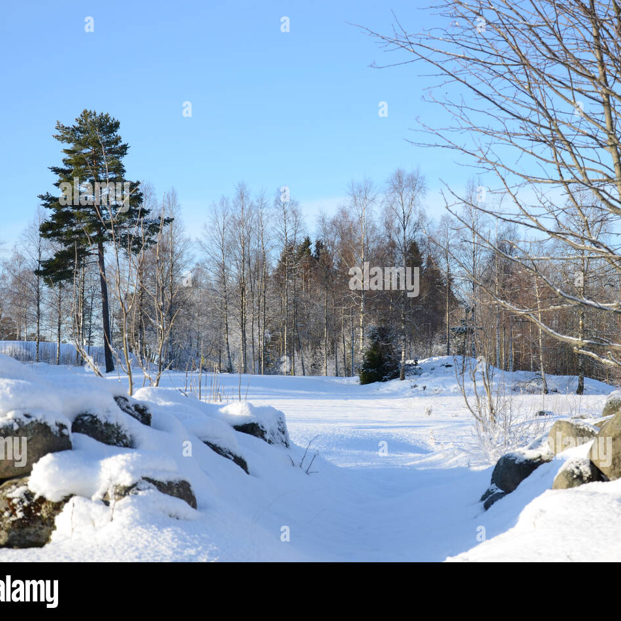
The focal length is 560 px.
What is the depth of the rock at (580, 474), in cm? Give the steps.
Opposite edges: (551, 486), (602, 474)
Actual span ≈ 34.8 cm
Span in pixels = √((602 - 551)² + (486 - 474)²) = 52 px
Depth = focal length · actual span / span in pixels = 560 · 34.8 / 52 = 374.8 cm
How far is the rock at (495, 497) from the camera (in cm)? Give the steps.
Opposite edges: (483, 508), (505, 491)
Actual span ≈ 23.6 cm
Span in pixels = √((505 - 483)² + (508 - 491)²) = 28 px
Depth = focal length · actual span / span in pixels = 560 · 23.6 / 28 = 472.0 cm
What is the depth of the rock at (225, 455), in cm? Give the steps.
Opposite edges: (203, 441), (249, 473)
Actual span ≈ 47.6 cm
Span in pixels = √((249 - 203)² + (473 - 441)²) = 56 px
Depth = focal length · actual span / span in pixels = 560 · 47.6 / 56 = 476.0 cm
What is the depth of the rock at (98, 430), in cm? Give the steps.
Opposite edges: (73, 421), (133, 443)
Actual span ≈ 39.8 cm
Span in pixels = √((133 - 73)² + (443 - 421)²) = 64 px
Depth = focal length · actual span / span in pixels = 560 · 39.8 / 64 = 348.2 cm
